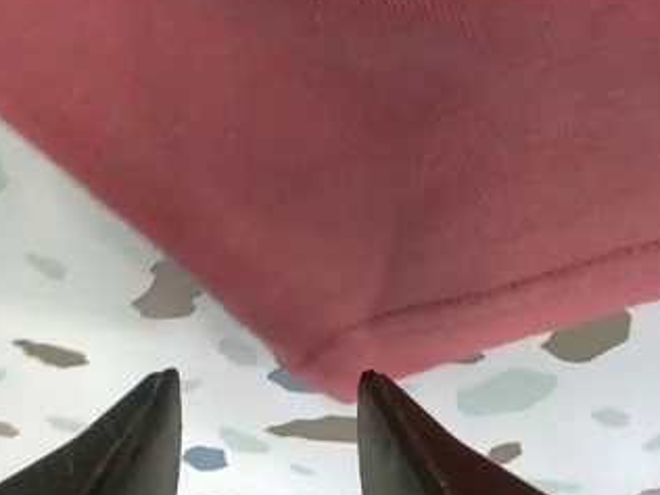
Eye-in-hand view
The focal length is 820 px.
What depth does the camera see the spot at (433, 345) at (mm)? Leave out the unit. 154
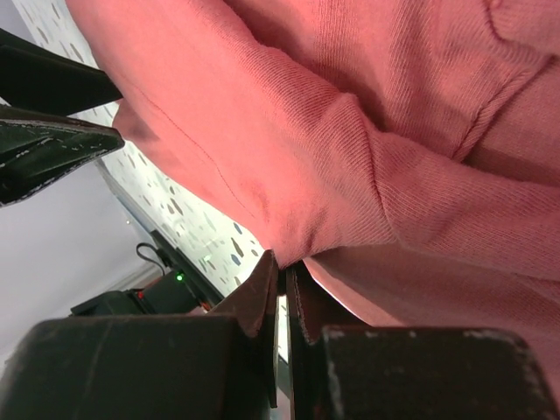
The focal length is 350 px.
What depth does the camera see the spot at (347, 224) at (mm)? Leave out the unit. 87
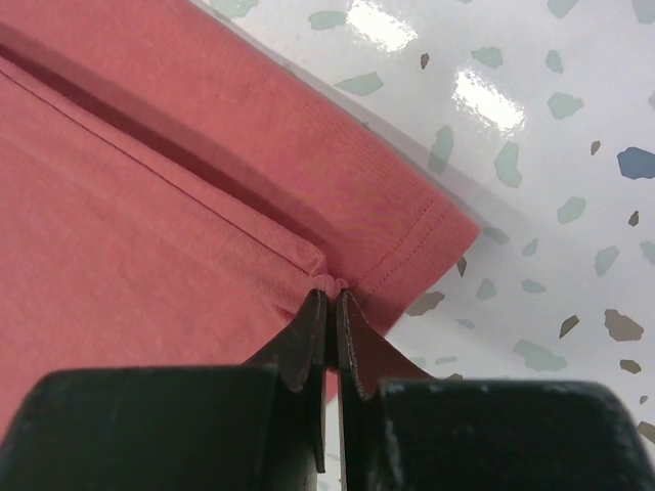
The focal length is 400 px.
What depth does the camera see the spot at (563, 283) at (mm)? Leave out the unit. 175
